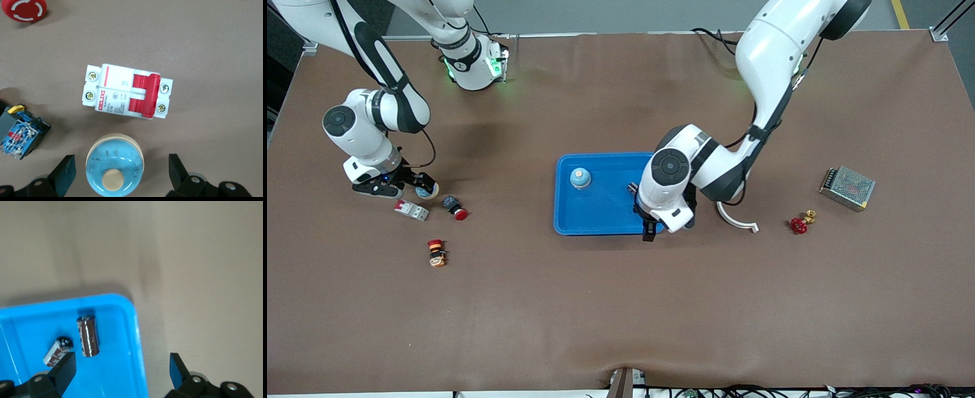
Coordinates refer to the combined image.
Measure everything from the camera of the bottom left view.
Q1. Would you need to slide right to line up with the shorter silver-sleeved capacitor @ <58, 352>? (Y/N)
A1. N

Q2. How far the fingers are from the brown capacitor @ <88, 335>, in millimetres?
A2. 98 millimetres

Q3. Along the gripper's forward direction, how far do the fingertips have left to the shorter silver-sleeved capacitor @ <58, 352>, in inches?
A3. 3.8 inches

